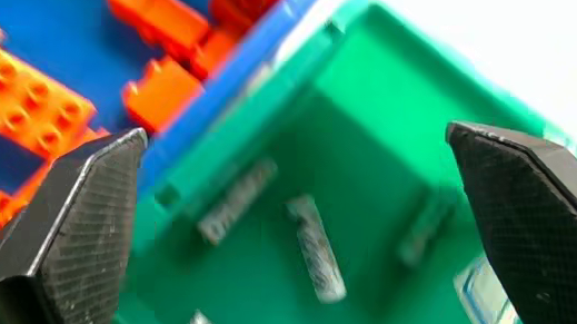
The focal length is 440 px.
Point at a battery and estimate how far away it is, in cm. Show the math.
Location: (324, 271)
Edge pixels: (298, 198), (335, 302)
Size in the image = sqrt((335 - 298)^2 + (302 - 198)^2) = 110 px
Physical size: about 4.8 cm
Distance from the camera = focal length * physical size / size in the image = 440 * 4.8 / 110 = 19.2 cm
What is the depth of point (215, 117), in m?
0.160
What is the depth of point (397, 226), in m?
0.210
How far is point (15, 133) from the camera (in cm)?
17.9
